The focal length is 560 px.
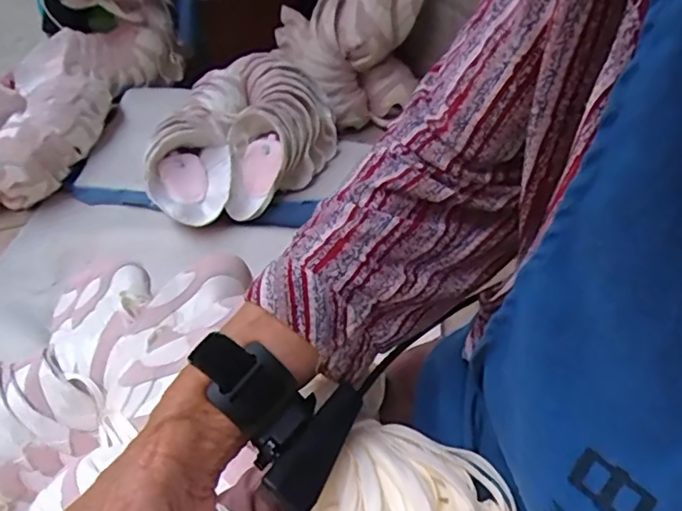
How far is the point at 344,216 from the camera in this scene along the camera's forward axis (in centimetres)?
29.9

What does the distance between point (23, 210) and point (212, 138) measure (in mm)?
445

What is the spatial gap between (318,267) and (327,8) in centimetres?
111.2

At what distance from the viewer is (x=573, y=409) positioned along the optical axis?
0.745 ft

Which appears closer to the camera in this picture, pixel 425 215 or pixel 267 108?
pixel 425 215

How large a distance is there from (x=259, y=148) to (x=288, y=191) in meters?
0.103

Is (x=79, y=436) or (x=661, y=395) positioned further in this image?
(x=79, y=436)

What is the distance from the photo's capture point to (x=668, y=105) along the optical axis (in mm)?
179

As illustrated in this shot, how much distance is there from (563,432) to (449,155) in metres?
0.143

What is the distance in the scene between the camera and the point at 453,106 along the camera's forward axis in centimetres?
28.0

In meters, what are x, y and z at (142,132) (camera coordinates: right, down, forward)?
(-0.500, -0.310, 1.410)

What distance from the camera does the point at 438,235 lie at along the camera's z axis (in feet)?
0.995

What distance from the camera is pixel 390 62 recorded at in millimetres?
1298

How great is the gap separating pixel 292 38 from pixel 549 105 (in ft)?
3.751

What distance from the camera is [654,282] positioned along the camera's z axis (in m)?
0.195

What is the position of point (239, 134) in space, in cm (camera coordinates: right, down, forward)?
(-20.5, -24.5, 113.7)

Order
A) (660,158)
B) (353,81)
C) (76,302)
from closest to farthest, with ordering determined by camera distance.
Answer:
1. (660,158)
2. (76,302)
3. (353,81)

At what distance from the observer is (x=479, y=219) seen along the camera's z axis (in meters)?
0.320

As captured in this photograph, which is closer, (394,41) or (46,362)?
(46,362)

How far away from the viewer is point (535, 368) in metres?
0.240

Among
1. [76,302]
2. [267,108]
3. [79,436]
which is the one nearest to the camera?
[79,436]

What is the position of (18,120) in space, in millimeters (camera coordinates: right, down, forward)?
(-680, -284, 1178)

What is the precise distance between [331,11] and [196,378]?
1.156 meters
